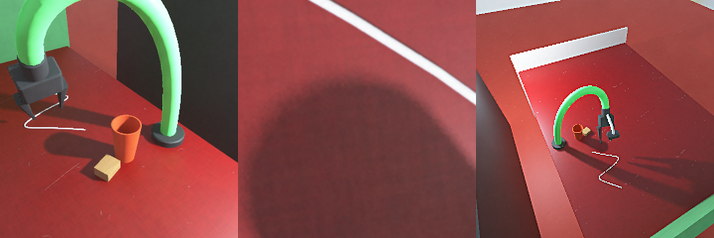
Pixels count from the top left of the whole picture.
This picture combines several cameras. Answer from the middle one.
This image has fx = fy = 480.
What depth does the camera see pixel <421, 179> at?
0.198 metres

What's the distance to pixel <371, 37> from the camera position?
0.185 metres

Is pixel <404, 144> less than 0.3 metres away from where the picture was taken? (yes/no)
yes

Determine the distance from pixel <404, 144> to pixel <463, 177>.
0.028 metres

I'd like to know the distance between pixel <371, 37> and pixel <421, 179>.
0.060 metres

